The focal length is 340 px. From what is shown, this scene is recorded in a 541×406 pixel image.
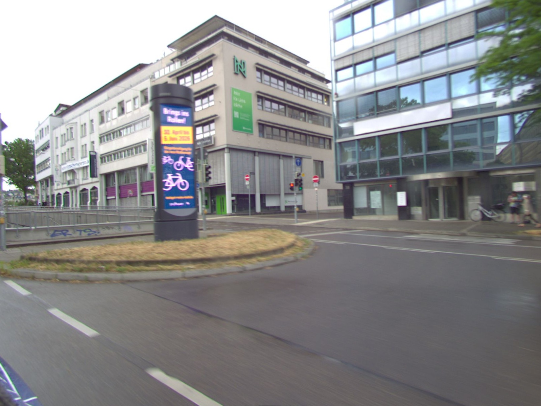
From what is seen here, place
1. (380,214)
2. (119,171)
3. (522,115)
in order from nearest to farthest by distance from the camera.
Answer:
(522,115), (380,214), (119,171)

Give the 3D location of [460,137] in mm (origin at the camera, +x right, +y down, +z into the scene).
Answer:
(14084, -4736, 24990)

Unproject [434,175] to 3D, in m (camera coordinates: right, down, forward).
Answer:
(9.94, -1.65, 20.48)

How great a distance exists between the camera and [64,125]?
66841 millimetres

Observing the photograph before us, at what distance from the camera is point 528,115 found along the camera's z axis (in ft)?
64.6

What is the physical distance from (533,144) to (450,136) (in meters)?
7.12

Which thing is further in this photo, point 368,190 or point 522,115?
point 368,190

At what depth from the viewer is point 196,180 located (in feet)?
36.8

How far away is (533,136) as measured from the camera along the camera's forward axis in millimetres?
22327

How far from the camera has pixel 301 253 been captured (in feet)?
31.7

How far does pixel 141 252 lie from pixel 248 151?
28.3 meters

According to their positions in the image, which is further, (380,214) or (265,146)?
(265,146)

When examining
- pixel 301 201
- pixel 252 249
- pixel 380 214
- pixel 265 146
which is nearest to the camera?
pixel 252 249

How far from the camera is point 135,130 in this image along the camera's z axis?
45.6 metres

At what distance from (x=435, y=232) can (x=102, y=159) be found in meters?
49.3

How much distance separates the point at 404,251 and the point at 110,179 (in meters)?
51.3

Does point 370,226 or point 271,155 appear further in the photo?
point 271,155

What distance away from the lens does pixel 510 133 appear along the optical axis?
75.8 feet

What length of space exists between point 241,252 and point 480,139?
23.0m

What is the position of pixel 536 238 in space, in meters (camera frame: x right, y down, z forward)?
(10.85, 1.41, 13.76)

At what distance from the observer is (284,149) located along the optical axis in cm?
4019

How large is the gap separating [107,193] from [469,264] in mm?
53796

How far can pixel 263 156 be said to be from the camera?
37798mm
